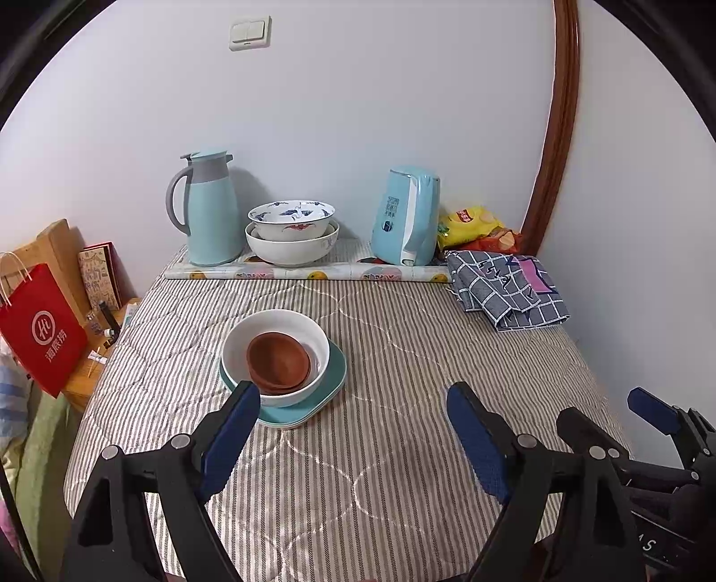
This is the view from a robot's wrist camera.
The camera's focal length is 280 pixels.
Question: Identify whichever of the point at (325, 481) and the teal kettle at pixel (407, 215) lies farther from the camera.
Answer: teal kettle at pixel (407, 215)

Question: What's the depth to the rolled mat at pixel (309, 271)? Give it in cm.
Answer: 51.0

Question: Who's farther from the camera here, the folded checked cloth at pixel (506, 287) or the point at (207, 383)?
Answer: folded checked cloth at pixel (506, 287)

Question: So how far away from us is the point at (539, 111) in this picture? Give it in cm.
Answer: 47.1

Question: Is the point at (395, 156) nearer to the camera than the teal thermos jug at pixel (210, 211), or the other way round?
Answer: teal thermos jug at pixel (210, 211)

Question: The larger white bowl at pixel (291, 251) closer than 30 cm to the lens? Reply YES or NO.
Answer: NO

